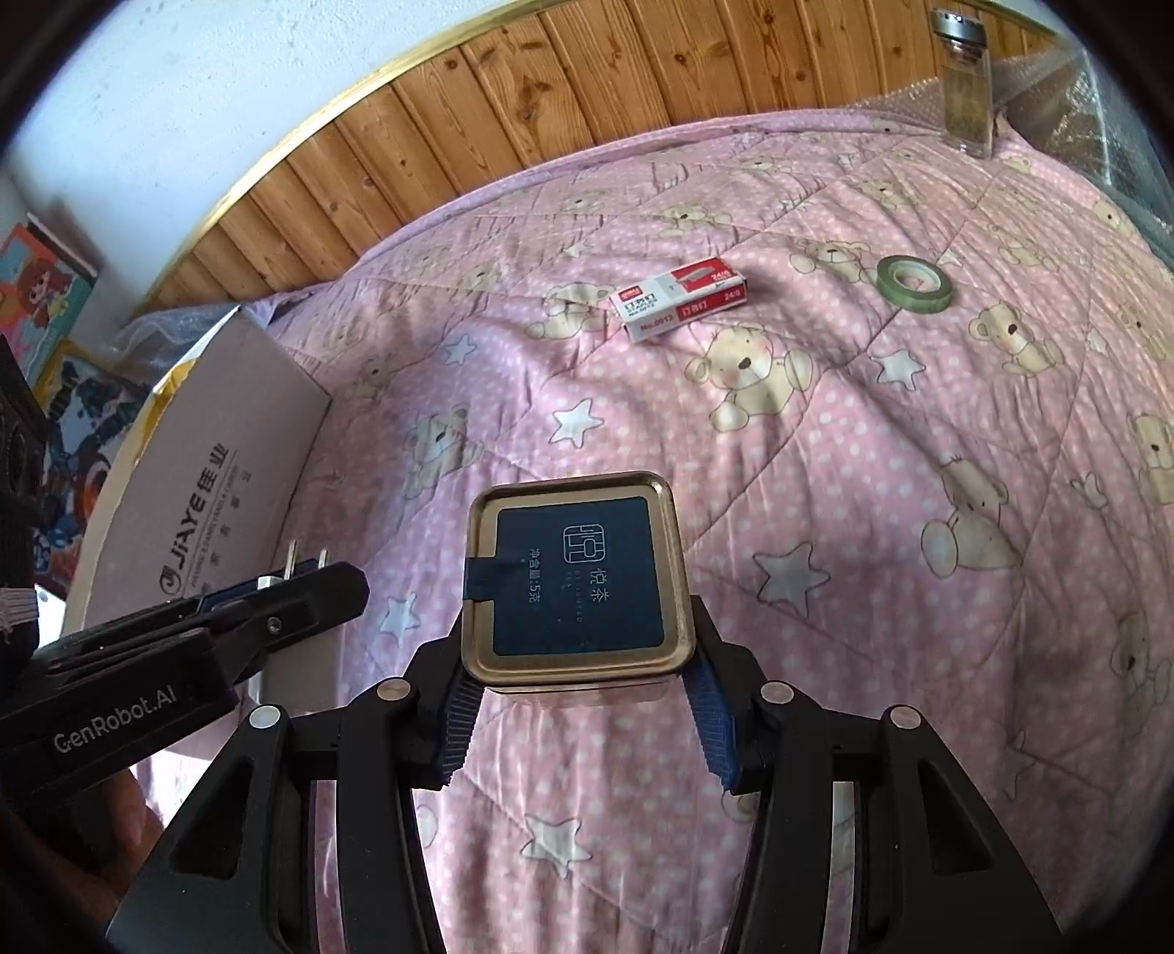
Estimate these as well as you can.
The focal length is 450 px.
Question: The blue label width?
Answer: ~3.4 cm.

